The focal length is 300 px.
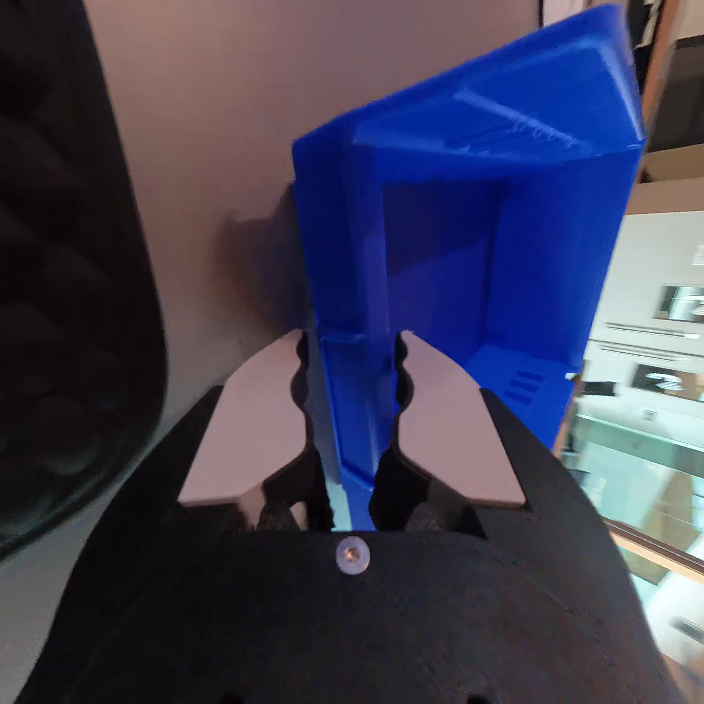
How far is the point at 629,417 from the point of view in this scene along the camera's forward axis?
445.6 centimetres

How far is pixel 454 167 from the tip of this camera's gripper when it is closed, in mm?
122

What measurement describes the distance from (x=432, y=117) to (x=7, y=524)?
0.491 ft

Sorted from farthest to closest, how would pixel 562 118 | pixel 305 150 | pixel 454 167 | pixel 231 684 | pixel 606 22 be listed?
pixel 454 167 → pixel 562 118 → pixel 305 150 → pixel 606 22 → pixel 231 684

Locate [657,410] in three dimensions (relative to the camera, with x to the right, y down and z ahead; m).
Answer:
(4.310, 0.824, 4.160)

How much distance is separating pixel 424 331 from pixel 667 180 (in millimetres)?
6571

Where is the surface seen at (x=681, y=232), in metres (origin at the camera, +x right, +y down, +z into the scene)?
(3.559, -1.291, 3.195)

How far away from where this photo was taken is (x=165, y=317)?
101 mm

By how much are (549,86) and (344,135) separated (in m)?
0.057

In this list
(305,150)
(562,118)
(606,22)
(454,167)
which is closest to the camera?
(606,22)

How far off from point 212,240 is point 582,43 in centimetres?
11.1

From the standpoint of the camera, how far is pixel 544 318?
0.316 meters

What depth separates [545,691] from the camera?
0.123 ft

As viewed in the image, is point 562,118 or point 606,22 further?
point 562,118

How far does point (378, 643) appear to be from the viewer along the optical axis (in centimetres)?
4.1

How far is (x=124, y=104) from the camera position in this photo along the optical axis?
8.2cm

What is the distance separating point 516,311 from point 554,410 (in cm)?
12.2

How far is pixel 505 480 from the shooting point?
67mm

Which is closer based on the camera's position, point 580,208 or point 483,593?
point 483,593

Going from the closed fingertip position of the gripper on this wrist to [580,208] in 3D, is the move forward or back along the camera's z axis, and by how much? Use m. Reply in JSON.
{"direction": "forward", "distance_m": 0.121}

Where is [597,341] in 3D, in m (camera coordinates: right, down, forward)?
(3.483, -0.148, 4.196)

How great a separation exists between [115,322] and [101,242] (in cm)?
1.9

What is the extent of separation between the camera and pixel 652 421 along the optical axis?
427.0cm

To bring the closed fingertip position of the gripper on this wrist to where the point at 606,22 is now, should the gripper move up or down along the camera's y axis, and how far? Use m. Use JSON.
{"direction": "up", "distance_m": 0.058}

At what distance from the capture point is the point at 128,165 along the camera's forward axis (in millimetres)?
85

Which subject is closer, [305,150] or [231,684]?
[231,684]

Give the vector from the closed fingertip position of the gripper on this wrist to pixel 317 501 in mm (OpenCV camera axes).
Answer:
(-20, 101, 38)
